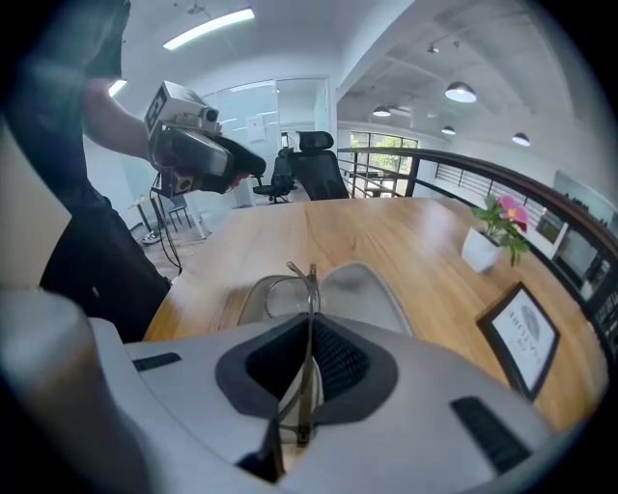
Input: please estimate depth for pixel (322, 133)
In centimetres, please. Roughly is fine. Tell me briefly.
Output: Pixel (322, 133) sits 99 cm from the camera.
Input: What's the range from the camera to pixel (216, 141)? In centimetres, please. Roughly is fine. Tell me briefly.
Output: The depth of pixel (216, 141) is 16 cm.
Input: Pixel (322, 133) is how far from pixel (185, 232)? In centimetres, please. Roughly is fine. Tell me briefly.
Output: Pixel (322, 133) lies at a distance from pixel (185, 232) of about 271 cm.
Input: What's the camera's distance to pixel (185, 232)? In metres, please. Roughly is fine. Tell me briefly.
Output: Pixel (185, 232) sits 2.16 m from the camera.
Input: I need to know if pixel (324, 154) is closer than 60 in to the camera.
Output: Yes.
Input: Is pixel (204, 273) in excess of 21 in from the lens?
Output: No.
